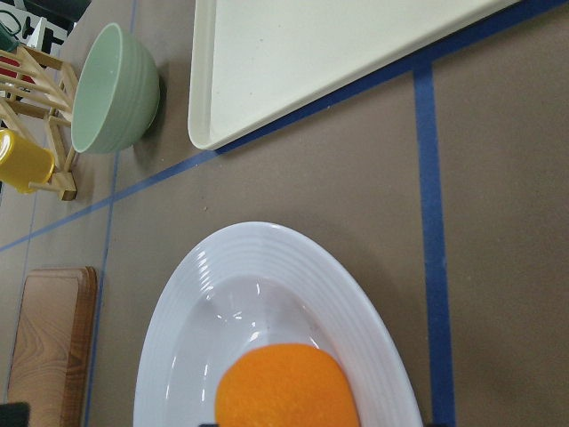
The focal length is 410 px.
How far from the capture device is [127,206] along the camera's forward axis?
0.447 meters

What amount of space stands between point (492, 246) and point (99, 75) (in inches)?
17.70

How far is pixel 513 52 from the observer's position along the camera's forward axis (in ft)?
0.559

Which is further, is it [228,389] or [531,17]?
[228,389]

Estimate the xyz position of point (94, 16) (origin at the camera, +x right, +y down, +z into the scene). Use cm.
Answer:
(-32.2, -33.1, 69.2)

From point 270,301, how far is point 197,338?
71 millimetres

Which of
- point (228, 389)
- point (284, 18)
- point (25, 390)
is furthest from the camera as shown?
point (25, 390)

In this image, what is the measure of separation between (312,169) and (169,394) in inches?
6.91

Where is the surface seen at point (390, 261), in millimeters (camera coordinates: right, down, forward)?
(51, 24, 197)

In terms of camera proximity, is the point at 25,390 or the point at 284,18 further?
the point at 25,390

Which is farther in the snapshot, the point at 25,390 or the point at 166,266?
the point at 25,390

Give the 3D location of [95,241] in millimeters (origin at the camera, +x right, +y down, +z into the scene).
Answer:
(-231, 36, 502)

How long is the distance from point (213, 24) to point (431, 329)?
12.25 inches

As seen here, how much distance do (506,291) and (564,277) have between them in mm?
21

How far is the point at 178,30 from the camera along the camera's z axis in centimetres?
42.5

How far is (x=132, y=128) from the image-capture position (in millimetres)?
399

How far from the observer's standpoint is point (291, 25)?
0.920 feet

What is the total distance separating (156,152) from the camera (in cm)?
41.4

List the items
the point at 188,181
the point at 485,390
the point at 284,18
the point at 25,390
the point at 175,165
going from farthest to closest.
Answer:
the point at 25,390 → the point at 175,165 → the point at 188,181 → the point at 284,18 → the point at 485,390

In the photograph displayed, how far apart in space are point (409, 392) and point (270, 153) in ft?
0.580

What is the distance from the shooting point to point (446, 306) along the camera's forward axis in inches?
6.84

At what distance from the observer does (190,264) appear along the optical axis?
0.264 metres

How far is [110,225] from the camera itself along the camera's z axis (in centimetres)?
47.3
